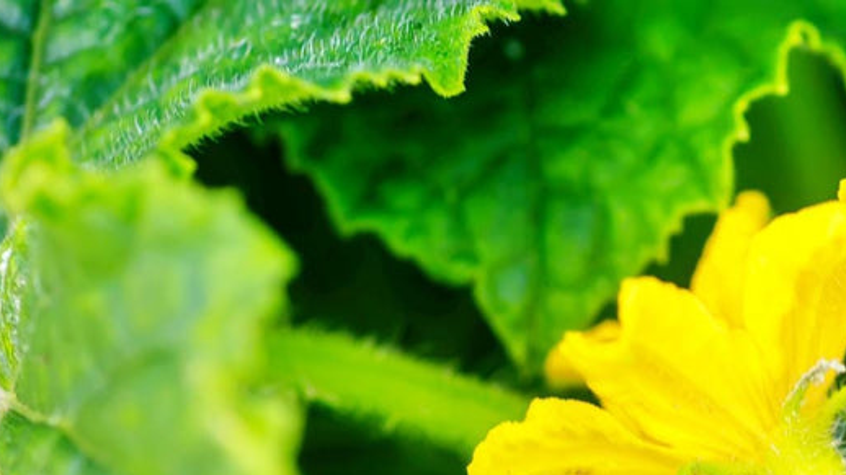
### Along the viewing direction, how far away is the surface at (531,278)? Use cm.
29.6

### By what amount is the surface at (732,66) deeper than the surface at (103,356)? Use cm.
6.3

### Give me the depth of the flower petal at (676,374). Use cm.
26.1

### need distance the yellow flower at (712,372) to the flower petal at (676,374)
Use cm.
0.3

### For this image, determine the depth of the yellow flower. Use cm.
26.2

